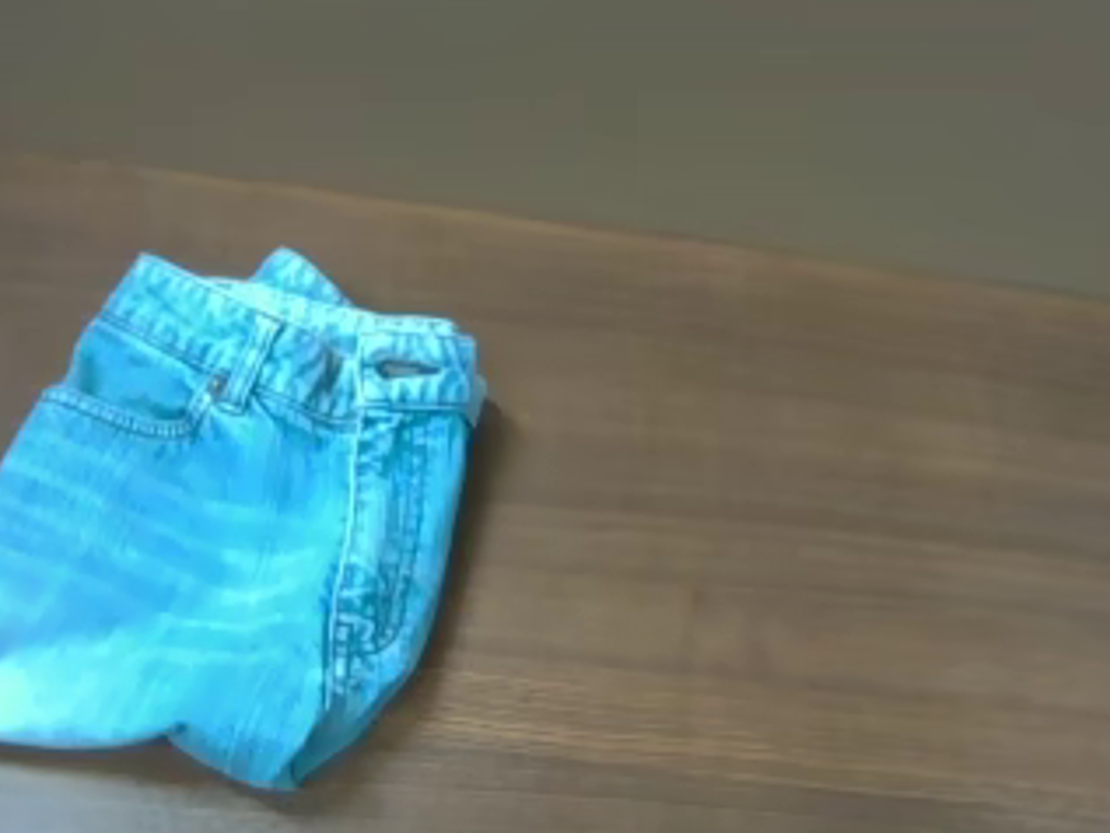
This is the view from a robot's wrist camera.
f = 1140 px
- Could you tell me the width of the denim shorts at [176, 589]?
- Maybe 25.4 cm.
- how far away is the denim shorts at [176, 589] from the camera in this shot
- Roughly 51.1 cm from the viewpoint.
